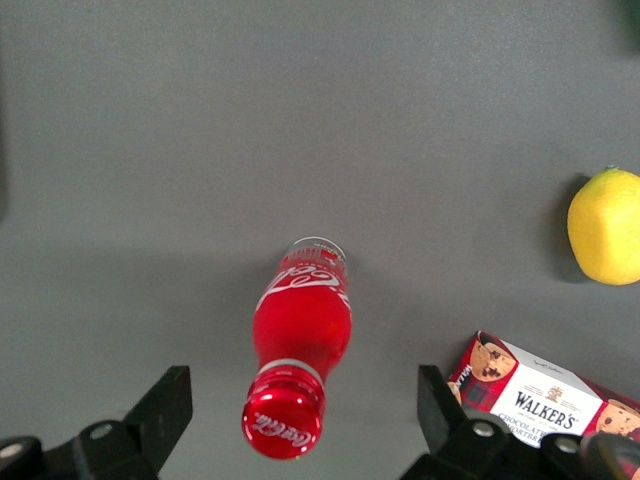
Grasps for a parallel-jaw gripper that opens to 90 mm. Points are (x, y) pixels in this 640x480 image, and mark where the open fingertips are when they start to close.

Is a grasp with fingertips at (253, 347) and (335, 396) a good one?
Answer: Yes

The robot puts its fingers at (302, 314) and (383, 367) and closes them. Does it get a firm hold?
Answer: No

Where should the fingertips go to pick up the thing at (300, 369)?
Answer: [[228, 371], [348, 389]]

